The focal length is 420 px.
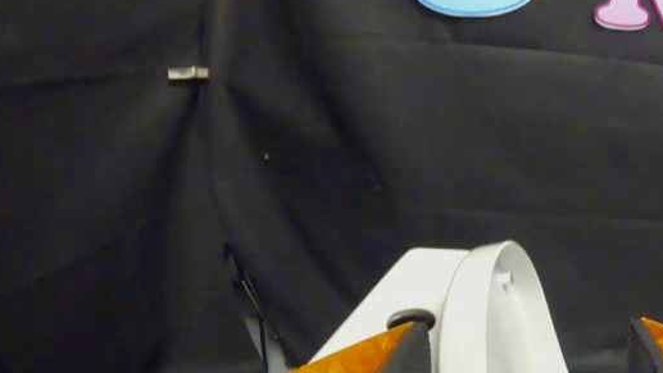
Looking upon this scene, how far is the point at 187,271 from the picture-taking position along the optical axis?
1.09 m

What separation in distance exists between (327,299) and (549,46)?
0.94m

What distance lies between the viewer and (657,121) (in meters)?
0.63

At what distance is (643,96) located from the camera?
632 millimetres

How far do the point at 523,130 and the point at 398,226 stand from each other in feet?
1.26

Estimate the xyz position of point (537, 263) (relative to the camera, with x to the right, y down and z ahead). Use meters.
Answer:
(0.455, 0.211, 0.861)

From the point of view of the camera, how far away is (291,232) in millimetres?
1133

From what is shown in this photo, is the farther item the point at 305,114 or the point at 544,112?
the point at 305,114

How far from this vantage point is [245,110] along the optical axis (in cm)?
104.9

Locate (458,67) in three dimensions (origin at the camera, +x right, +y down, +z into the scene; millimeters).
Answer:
(242, -274, 781)

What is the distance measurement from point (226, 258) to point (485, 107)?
0.83 m

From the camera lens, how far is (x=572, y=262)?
826 millimetres

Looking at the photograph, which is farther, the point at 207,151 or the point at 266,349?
the point at 266,349

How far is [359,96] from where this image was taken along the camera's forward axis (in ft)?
2.90

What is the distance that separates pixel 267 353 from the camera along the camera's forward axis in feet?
4.16

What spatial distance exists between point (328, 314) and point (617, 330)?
2.635ft

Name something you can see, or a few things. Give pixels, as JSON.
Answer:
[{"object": "white plastic oval toilet lid", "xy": [490, 362]}]
